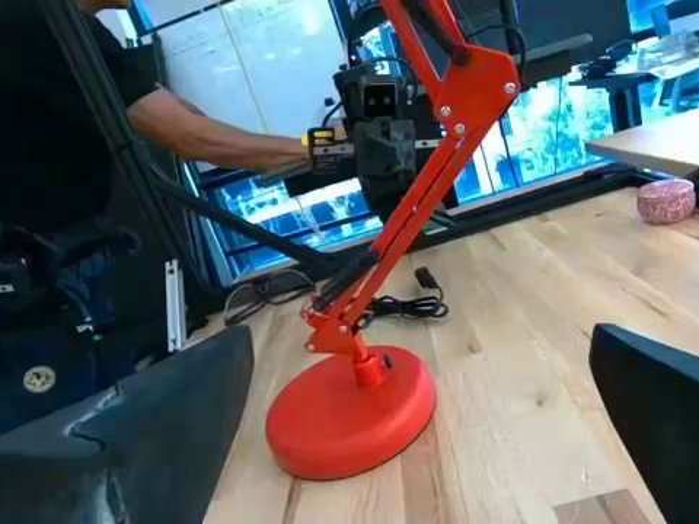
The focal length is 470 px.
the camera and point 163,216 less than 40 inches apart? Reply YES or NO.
YES.
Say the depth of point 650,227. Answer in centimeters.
~55.3 centimeters.
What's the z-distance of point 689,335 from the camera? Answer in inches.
~14.0 inches.
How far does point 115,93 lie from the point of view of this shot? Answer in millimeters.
~699 millimeters.
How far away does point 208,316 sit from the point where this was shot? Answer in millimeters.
~816 millimeters.
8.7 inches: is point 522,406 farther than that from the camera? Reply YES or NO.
YES.
